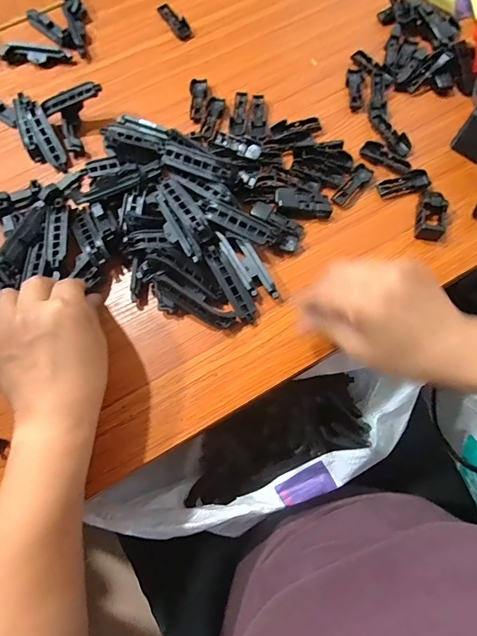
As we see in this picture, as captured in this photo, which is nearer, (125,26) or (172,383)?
(172,383)

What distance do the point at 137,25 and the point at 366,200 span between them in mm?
334

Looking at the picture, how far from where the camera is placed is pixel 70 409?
0.824 feet

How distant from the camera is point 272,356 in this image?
0.325 meters

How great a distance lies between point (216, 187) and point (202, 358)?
152 millimetres

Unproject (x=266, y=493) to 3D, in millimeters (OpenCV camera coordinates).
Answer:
(26, 162, 356)

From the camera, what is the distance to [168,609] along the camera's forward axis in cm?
43.9

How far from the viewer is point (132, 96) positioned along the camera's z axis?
41.0 cm

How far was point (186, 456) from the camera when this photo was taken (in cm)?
45.3

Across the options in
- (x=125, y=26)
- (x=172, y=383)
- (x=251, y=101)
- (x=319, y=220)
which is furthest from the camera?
(x=125, y=26)

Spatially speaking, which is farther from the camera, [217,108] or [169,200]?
[217,108]

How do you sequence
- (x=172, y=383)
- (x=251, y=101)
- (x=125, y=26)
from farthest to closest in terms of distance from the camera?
(x=125, y=26) > (x=251, y=101) > (x=172, y=383)

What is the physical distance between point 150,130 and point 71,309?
8.52 inches

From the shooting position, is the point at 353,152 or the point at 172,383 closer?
the point at 172,383

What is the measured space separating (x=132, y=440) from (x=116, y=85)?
0.369 meters

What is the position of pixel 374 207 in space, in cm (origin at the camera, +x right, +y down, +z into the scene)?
(12.9, -10.5, 36.6)

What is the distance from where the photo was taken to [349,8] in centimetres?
44.7

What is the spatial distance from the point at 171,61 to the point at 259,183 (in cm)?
18.8

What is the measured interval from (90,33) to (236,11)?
169 mm

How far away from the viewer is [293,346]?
0.327 meters

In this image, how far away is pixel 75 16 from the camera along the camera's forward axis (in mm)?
427

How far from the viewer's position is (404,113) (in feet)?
1.317

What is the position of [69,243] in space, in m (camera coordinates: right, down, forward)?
(-0.151, -0.067, 0.344)
